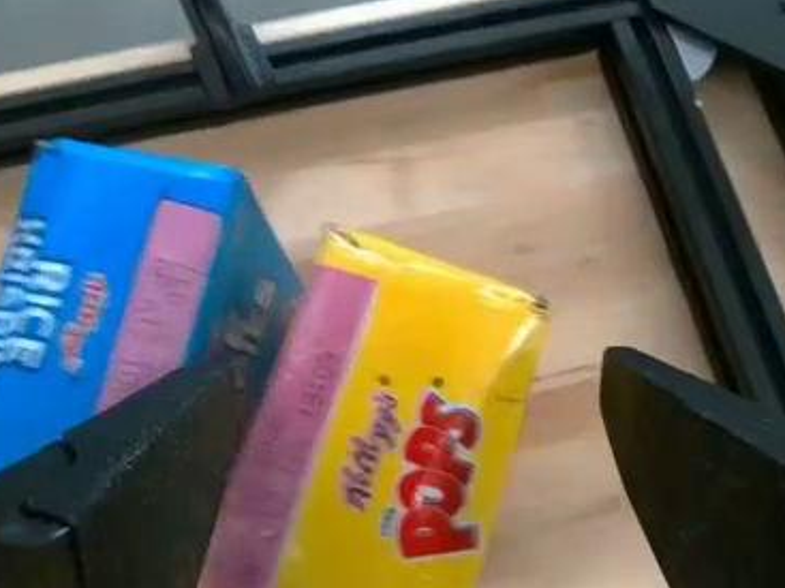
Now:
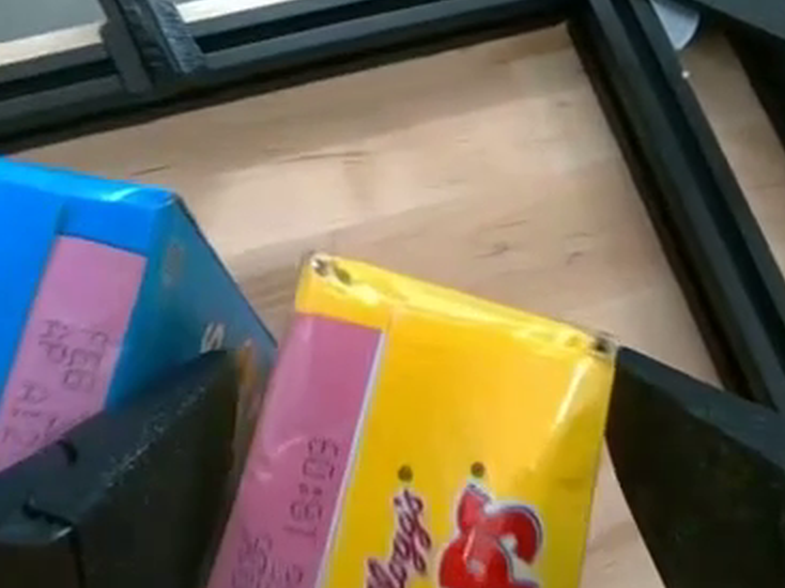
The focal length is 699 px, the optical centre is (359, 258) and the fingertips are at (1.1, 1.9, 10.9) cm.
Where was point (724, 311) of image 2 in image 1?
[718, 314]
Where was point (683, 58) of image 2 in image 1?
[698, 88]
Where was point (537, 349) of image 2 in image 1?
[493, 303]
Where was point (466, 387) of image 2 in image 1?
[436, 325]
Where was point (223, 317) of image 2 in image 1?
[274, 274]
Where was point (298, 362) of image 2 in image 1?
[318, 299]
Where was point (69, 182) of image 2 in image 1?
[165, 164]
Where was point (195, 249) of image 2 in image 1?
[255, 218]
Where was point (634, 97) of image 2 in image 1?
[648, 119]
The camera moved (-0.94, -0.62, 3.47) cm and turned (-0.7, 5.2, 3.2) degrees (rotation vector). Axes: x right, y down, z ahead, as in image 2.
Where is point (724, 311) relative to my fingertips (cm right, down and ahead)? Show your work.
Match in image 1: (718, 314)
Lens distortion: small
With the camera's turn undone = (718, 314) rotated by (0.7, -5.2, -3.2) degrees = (643, 286)
Disparity in x = 643 − 724 = -81 px
Pixels from centre = 643 − 359 = 284 px
Depth = (focal length × move right − pixels from centre × move ahead) ÷ disparity = (699 × (-0.94) − 284 × 3.47) ÷ (-81) = (-657.06 − 985.48) ÷ (-81) = -1642.54 ÷ (-81) = 20.3 cm
Right of the camera = (x − centre x) × depth ÷ focal length = (724 − 359) × 20.3 ÷ 699 = 10.6 cm
Down from the camera = (y − centre y) × depth ÷ focal length = (311 − 258) × 20.3 ÷ 699 = 1.5 cm
From the fingertips = (right, down, depth) − fingertips = (10.6, 1.5, 20.3) − (1.1, 1.9, 10.9) = (9.5, -0.4, 9.4) cm
If I closed now, would that point be between the fingertips? no
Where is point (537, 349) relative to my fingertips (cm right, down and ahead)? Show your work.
Match in image 1: (493, 303)
Lens distortion: small
With the camera's turn undone = (493, 303) rotated by (0.7, -5.2, -3.2) degrees = (430, 288)
Disparity in x = 430 − 537 = -107 px
Pixels from centre = 430 − 359 = 71 px
Depth = (focal length × move right − pixels from centre × move ahead) ÷ disparity = (699 × (-0.94) − 71 × 3.47) ÷ (-107) = (-657.06 − 246.37) ÷ (-107) = -903.43 ÷ (-107) = 8.4 cm
Right of the camera = (x − centre x) × depth ÷ focal length = (537 − 359) × 8.4 ÷ 699 = 2.1 cm
Down from the camera = (y − centre y) × depth ÷ focal length = (349 − 258) × 8.4 ÷ 699 = 1.1 cm
From the fingertips = (right, down, depth) − fingertips = (2.1, 1.1, 8.4) − (1.1, 1.9, 10.9) = (1.0, -0.8, -2.5) cm
If I closed now, would that point be between the fingertips? maybe
